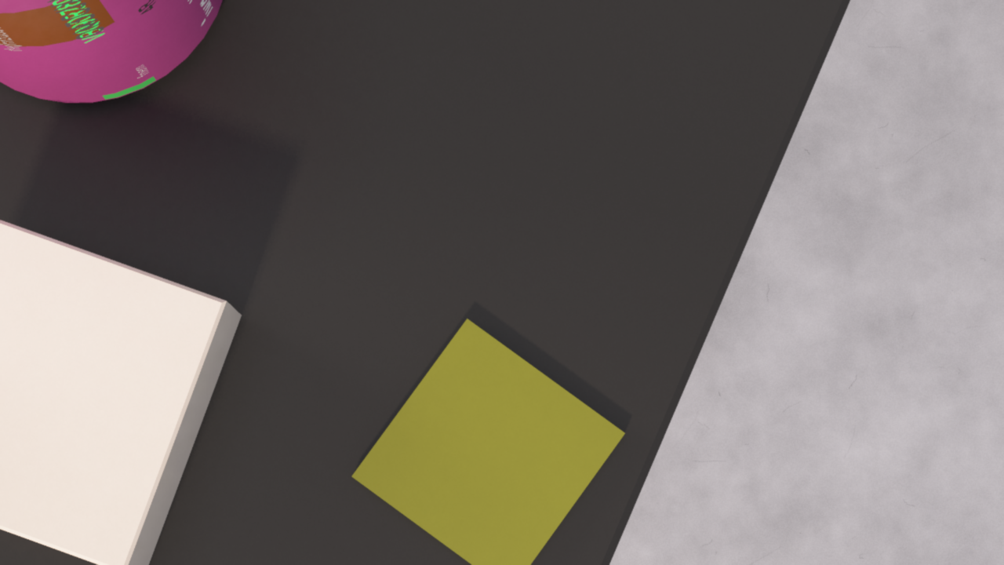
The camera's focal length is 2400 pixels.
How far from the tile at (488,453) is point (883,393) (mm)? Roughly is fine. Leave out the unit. 945
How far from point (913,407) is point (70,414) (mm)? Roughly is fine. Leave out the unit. 1007
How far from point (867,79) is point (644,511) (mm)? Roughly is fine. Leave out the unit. 306
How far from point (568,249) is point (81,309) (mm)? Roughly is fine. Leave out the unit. 119
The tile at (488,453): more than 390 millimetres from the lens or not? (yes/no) Yes
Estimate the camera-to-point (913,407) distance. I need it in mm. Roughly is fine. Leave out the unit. 1486
